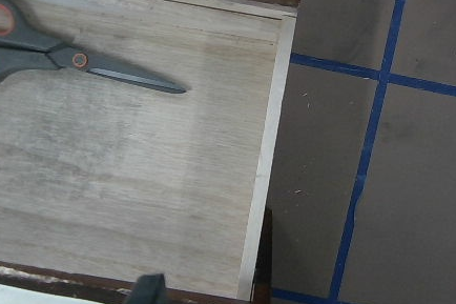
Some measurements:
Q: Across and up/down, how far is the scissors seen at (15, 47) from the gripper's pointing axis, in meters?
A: Left by 0.206 meters, then up by 0.080 meters
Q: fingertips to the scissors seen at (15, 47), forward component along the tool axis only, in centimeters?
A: 20.7 centimeters
